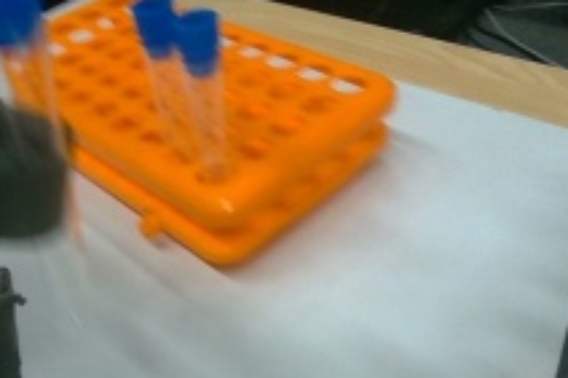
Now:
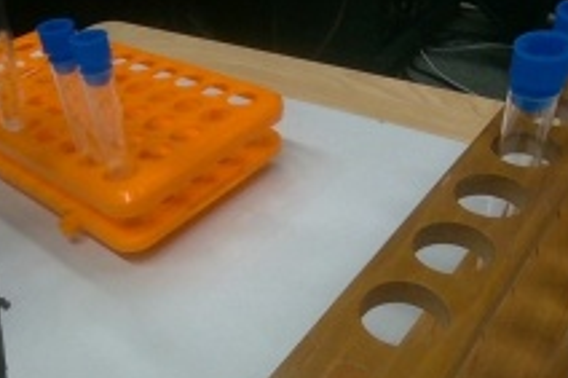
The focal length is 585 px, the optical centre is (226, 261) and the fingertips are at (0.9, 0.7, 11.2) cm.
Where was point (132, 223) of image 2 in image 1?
[228, 231]
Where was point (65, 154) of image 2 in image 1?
[148, 145]
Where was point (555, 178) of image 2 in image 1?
out of view
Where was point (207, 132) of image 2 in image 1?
[314, 126]
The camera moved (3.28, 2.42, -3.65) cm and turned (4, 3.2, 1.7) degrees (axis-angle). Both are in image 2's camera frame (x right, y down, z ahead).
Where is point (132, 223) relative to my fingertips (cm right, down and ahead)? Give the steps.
Same point in image 1: (228, 231)
Lens distortion: small
Corrected for the turn = (228, 231) rotated by (-4, -3.2, -1.7) degrees = (195, 272)
Disparity in x = 195 − 132 = 63 px
Pixels from centre = 195 − 226 = -31 px
Depth = (focal length × move right − pixels from centre × move ahead) / disparity = (585 × 3.28 − (-31) × (-3.65)) / 63 = (1918.8 − 113.15) / 63 = 1805.65 / 63 = 28.7 cm
Right of the camera = (x − centre x) × depth / focal length = (132 − 226) × 28.7 / 585 = -4.6 cm
Down from the camera = (y − centre y) × depth / focal length = (223 − 261) × 28.7 / 585 = -1.9 cm
Offset = (right, down, depth) − fingertips = (-4.6, -1.9, 28.7) − (0.9, 0.7, 11.2) = (-5.5, -2.6, 17.5) cm
Would the fingertips close on that exact spot? no
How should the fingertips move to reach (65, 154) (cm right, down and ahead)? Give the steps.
Same point in image 1: (148, 145)
Lens distortion: small
Corrected for the turn = (148, 145) rotated by (-4, -3.2, -1.7) degrees = (113, 189)
Disparity in x = 113 − 65 = 48 px
Pixels from centre = 113 − 226 = -113 px
Depth = (focal length × move right − pixels from centre × move ahead) / disparity = (585 × 3.28 − (-113) × (-3.65)) / 48 = (1918.8 − 412.45) / 48 = 1506.35 / 48 = 31.4 cm
Right of the camera = (x − centre x) × depth / focal length = (65 − 226) × 31.4 / 585 = -8.6 cm
Down from the camera = (y − centre y) × depth / focal length = (154 − 261) × 31.4 / 585 = -5.7 cm
Offset = (right, down, depth) − fingertips = (-8.6, -5.7, 31.4) − (0.9, 0.7, 11.2) = (-9.5, -6.4, 20.2) cm
Would the fingertips close on that exact spot? no
